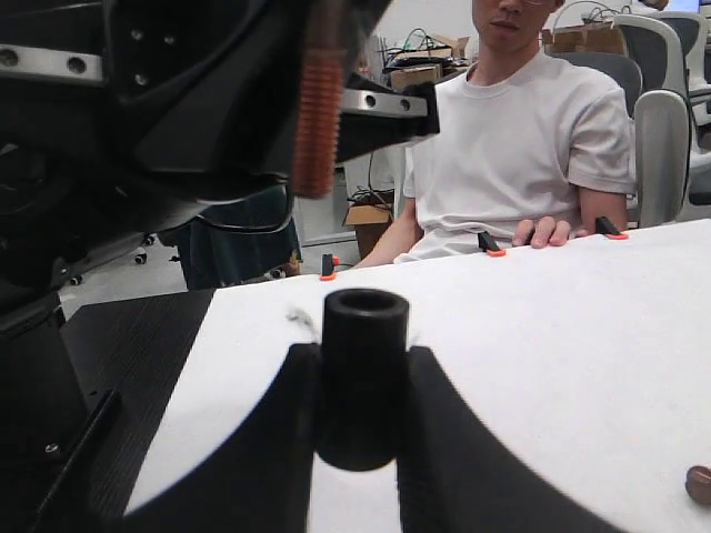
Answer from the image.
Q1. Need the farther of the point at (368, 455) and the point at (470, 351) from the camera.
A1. point at (470, 351)

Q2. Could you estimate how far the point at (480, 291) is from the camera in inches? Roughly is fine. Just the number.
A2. 21

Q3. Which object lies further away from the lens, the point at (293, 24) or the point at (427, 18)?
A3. point at (427, 18)

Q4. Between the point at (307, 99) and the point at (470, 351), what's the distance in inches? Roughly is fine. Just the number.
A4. 15

